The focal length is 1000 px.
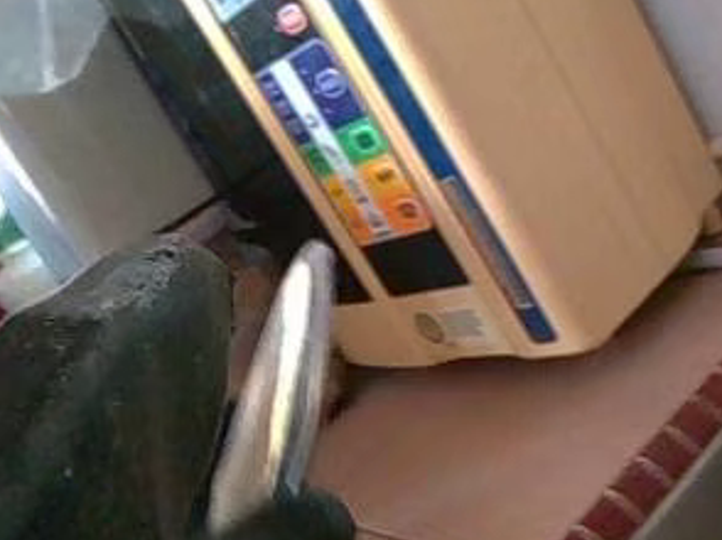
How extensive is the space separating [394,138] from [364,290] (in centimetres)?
11.7

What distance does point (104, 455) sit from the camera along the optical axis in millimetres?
70

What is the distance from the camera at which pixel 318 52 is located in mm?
443

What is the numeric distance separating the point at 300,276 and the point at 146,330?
13.0cm

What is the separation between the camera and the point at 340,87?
44.5cm

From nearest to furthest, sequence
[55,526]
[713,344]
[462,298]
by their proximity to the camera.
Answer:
[55,526]
[713,344]
[462,298]

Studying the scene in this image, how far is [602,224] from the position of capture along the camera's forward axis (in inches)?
17.29

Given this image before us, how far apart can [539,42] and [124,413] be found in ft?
1.283

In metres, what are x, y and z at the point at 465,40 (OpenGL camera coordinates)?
(0.045, 0.098, -0.413)

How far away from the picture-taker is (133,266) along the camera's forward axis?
0.092 meters

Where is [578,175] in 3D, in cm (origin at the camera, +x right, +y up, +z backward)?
(9.9, 4.3, -43.6)

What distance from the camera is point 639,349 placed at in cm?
45.0

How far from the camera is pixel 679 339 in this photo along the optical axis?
17.14 inches

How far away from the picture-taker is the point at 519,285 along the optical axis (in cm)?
43.3

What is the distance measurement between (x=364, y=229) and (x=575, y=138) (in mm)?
118

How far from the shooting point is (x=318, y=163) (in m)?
0.494

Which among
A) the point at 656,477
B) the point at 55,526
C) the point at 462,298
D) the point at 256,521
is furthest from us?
the point at 462,298

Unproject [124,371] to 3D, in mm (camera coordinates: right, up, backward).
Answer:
(-17, -7, -75)

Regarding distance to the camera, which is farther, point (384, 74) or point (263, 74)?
point (263, 74)

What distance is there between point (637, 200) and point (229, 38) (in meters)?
0.214

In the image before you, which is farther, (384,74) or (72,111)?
(72,111)

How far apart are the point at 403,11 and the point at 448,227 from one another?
0.328ft

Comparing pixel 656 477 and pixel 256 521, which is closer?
pixel 256 521
